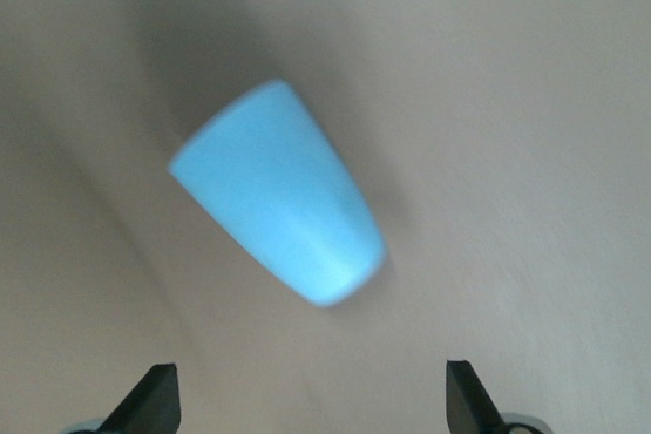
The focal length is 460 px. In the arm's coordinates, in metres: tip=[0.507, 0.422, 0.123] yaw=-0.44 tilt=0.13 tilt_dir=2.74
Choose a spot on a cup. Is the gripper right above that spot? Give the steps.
Cup: at (278, 192)
Where the gripper would land: (341, 298)
Offset right in the picture ≈ -0.025 m
Offset up in the picture ≈ 0.059 m
Picture right, in the arm's axes = (cos(yaw), sin(yaw)) = (cos(-0.44), sin(-0.44)) = (0.905, -0.426)
Picture up, in the arm's axes = (-sin(yaw), cos(yaw)) = (0.426, 0.905)
Move = offset right × picture right + offset up × picture up = -0.025 × (0.905, -0.426) + 0.059 × (0.426, 0.905) = (0.003, 0.064) m
Goal = tip + move = (0.507, 0.422) + (0.003, 0.064) = (0.510, 0.486) m
Length of the move = √(0.003² + 0.064²) = 0.064 m
Lined up (within 0.02 m)? 0.064 ≥ 0.02, so no
